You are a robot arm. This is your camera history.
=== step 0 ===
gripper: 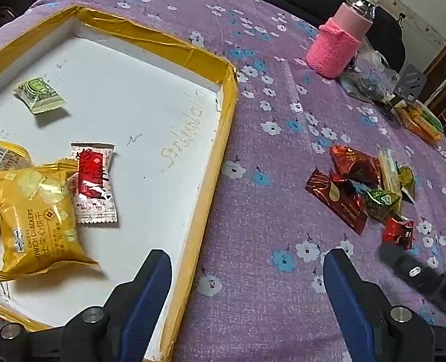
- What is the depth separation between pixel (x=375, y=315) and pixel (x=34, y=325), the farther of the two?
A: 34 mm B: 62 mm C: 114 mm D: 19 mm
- B
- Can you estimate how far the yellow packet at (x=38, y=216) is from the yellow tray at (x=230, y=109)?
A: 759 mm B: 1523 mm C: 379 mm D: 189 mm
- D
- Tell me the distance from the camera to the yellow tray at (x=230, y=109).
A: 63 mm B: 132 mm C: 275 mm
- C
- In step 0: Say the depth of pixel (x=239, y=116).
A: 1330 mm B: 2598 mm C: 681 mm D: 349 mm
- D
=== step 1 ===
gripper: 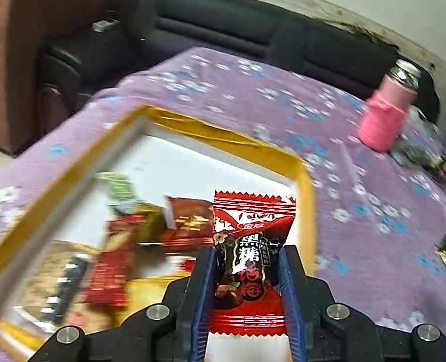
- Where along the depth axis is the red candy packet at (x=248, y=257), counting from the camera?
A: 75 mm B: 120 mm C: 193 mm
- B
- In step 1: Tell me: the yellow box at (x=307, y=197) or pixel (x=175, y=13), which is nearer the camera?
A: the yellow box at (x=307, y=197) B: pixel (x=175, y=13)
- A
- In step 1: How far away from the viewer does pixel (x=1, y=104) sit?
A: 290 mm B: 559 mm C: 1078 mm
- C
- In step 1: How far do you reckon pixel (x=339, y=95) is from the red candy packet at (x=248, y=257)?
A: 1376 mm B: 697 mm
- B
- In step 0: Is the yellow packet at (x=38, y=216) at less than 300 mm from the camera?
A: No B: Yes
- B
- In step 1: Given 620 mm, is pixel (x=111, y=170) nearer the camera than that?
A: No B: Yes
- B
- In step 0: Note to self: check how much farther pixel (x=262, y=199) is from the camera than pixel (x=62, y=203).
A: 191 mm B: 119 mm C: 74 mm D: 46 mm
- B
